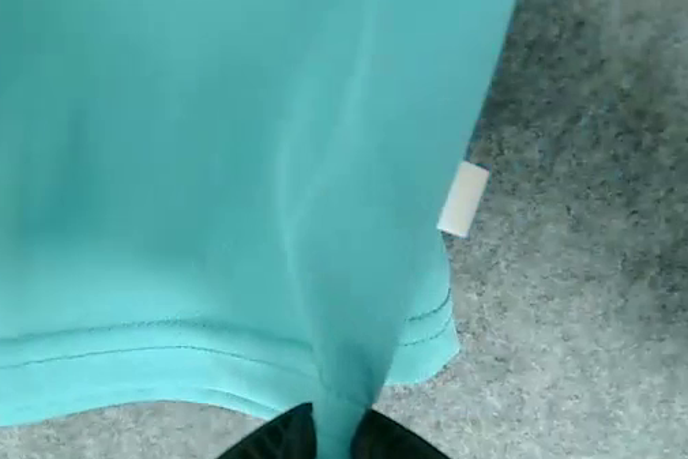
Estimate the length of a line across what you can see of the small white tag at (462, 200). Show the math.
Actual size ≈ 1.9 cm
Edge pixels: (451, 233), (476, 165)
Size in pixels = √((476 − 451)² + (233 − 165)²) = 72 px
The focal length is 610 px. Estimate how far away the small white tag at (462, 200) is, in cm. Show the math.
Distance = focal length × actual size ÷ size in pixels = 610 × 1.9 ÷ 72 = 16.1 cm
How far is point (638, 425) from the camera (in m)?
0.20
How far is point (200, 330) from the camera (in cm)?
15.7
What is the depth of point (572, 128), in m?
0.17
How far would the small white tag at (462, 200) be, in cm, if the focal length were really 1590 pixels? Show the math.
Distance = focal length × actual size ÷ size in pixels = 1590 × 1.9 ÷ 72 = 42.0 cm
